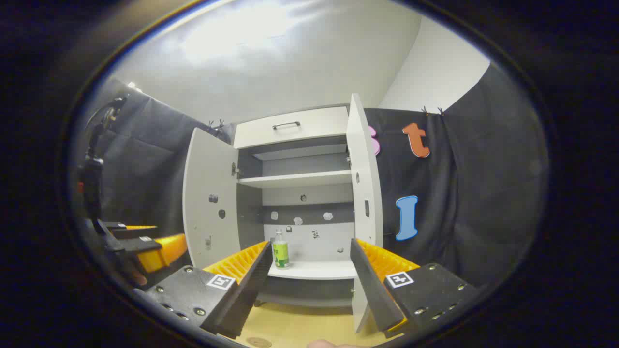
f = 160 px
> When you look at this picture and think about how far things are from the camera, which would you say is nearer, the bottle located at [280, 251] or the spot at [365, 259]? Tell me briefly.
Closer: the spot at [365, 259]
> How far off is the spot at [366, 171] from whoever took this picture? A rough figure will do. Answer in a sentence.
That's 303 millimeters.
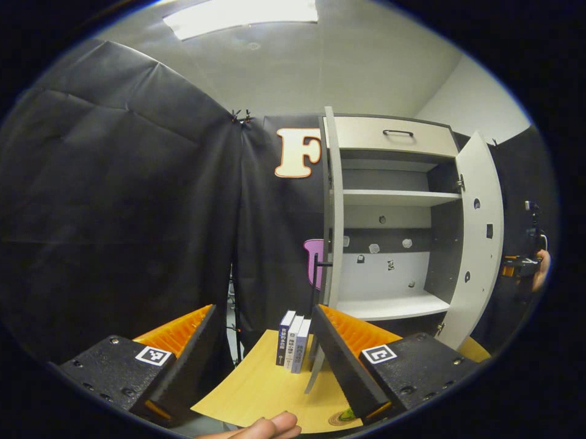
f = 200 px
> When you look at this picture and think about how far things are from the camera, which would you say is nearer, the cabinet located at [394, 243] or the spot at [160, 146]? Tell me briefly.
Closer: the spot at [160, 146]
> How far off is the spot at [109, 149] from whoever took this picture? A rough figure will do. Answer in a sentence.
That's 262 millimeters.
